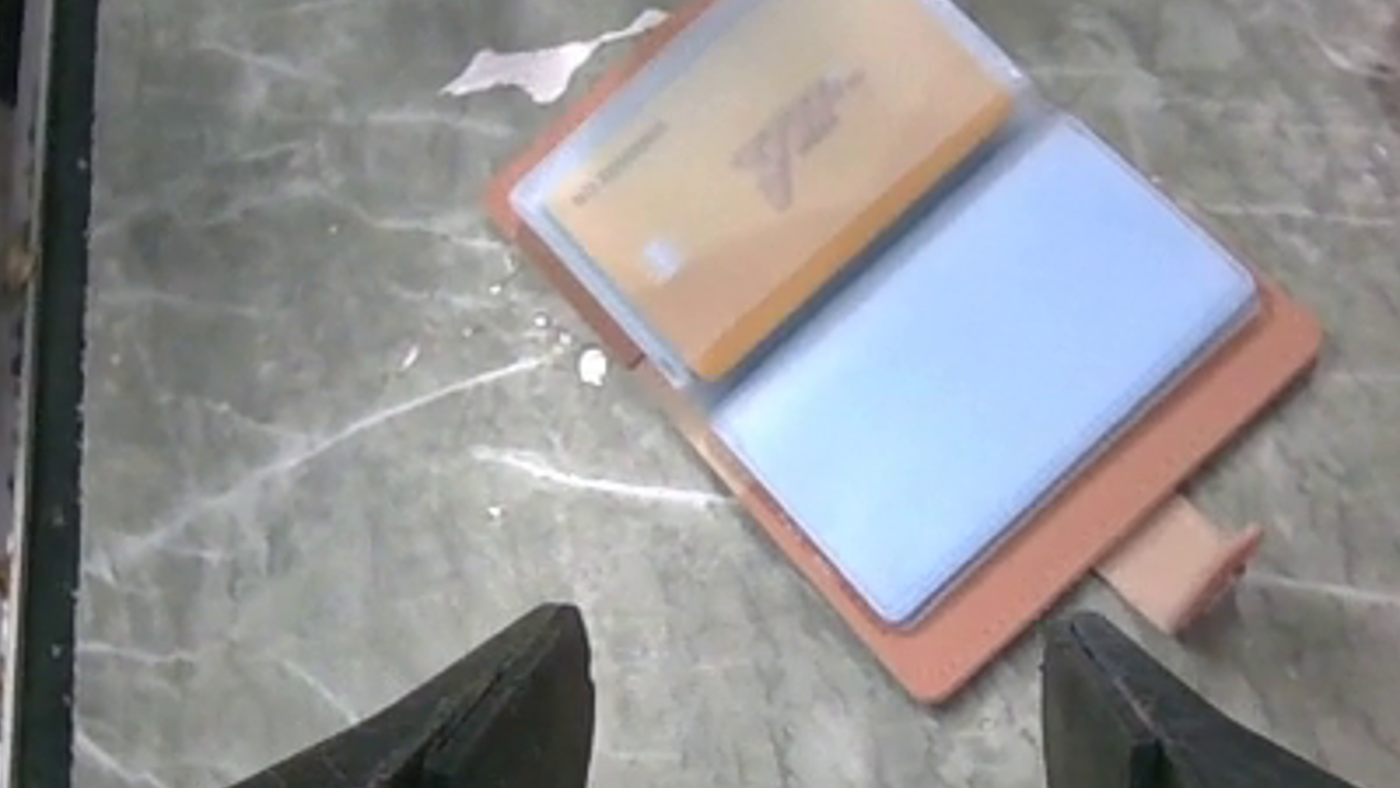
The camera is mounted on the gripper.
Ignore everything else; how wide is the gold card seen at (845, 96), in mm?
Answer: 55 mm
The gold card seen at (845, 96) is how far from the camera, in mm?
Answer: 284 mm
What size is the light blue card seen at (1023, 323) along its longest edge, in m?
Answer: 0.10 m
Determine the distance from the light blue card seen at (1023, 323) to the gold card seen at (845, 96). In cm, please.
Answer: 6 cm
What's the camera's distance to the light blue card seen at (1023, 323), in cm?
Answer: 27 cm
